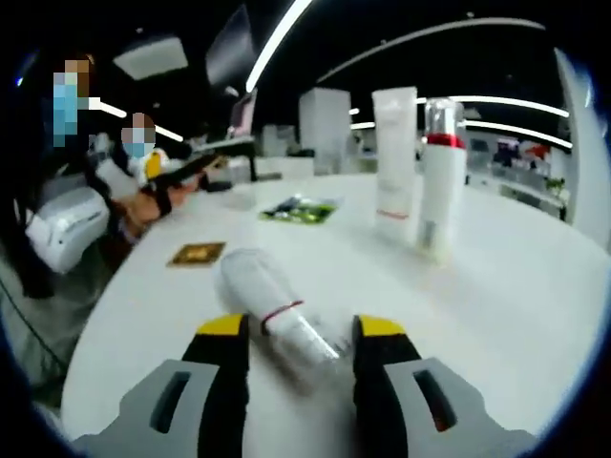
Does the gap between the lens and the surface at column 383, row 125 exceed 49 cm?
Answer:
No.
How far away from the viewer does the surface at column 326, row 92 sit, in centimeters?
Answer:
409.7 cm.
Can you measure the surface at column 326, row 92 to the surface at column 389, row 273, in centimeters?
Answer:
517.7 cm.
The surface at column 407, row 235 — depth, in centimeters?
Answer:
25.6 cm.
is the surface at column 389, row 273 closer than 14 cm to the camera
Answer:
No.
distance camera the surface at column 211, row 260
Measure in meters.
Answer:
0.213 m.
